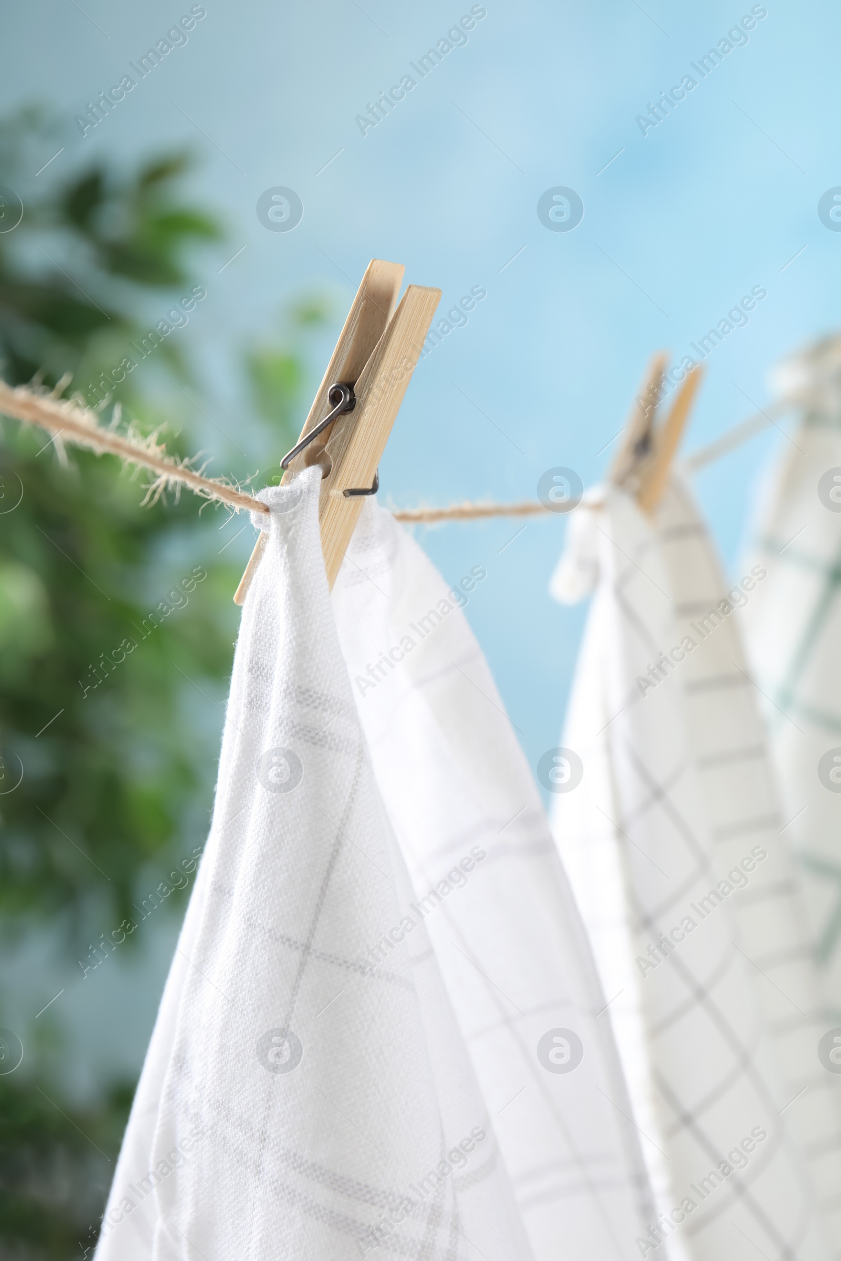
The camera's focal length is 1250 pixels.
Work out how far the surface at [434, 669] is from the camera's viewpoint. Answer in a sentence.
=> The surface at [434, 669] lies at roughly 28.7 cm from the camera.
Could you estimate how far the surface at [310, 943] is from the camera? Answer in a sentence.
=> The camera sees the surface at [310, 943] at a depth of 23.5 cm.
depth of the wooden clothespin @ [370, 413]
Answer in a sentence.
=> The wooden clothespin @ [370, 413] is at a depth of 24.0 cm.
Between the wooden clothespin @ [370, 413] and the surface at [221, 983], how far is it? Answer in a sentence.
=> From the surface at [221, 983] to the wooden clothespin @ [370, 413] it is 11.4 cm.
Give me the depth of the surface at [325, 494]. Answer in a sentence.
=> From the look of it, the surface at [325, 494] is 24.5 cm from the camera.
For this image, determine the depth of the surface at [221, 983]. Answer in a sentence.
=> The surface at [221, 983] appears at a camera distance of 24.2 cm.
